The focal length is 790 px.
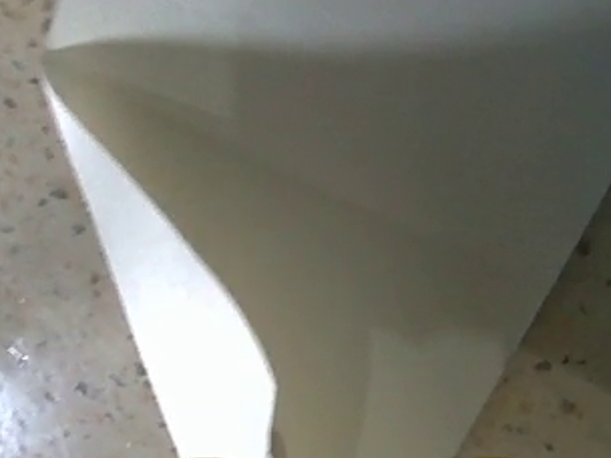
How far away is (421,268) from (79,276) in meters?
0.07

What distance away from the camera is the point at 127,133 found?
0.14 metres

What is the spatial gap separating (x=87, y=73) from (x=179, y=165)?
0.086 ft

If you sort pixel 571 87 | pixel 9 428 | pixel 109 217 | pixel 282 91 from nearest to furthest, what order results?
pixel 571 87 < pixel 282 91 < pixel 109 217 < pixel 9 428

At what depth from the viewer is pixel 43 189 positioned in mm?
156

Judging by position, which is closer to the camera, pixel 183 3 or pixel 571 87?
pixel 571 87

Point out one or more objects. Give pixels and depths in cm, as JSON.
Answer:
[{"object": "paper", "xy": [437, 19], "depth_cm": 10.9}]

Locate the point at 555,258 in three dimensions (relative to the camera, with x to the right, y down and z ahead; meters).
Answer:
(0.034, 0.004, 0.107)

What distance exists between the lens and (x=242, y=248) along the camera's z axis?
0.438 feet

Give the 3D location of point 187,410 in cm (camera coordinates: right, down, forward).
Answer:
(-2.1, 3.3, 14.7)

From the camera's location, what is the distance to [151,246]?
144 mm

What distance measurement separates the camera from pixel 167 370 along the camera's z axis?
0.484ft

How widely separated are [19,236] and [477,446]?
0.10m

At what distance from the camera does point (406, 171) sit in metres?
0.12

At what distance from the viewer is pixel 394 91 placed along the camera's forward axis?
4.50 inches

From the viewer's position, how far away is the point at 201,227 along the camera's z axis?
13.7 cm

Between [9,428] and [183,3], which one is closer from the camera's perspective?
[183,3]
